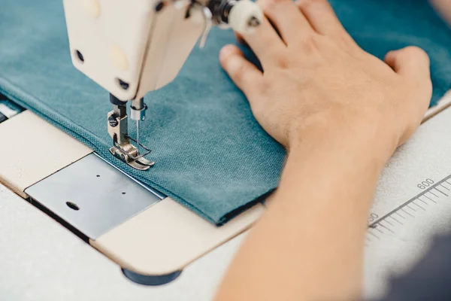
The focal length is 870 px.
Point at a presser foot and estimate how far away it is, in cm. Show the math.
Position in the image: (125, 141)
Opposite edges: (111, 110), (140, 169)
Apparent size = sqrt((140 - 111)^2 + (169 - 110)^2) = 66 px
Actual size: about 3.4 cm
Distance = focal length * actual size / apparent size = 870 * 3.4 / 66 = 44.8 cm
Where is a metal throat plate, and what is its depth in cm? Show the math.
Position in the image: (92, 196)
Opposite edges: (25, 191), (161, 199)
Apparent size = sqrt((161 - 25)^2 + (199 - 191)^2) = 136 px
Actual size: about 6.8 cm
Distance = focal length * actual size / apparent size = 870 * 6.8 / 136 = 43.5 cm
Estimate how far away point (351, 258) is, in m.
0.381
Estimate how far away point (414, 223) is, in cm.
42.8
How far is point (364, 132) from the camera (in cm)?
43.8
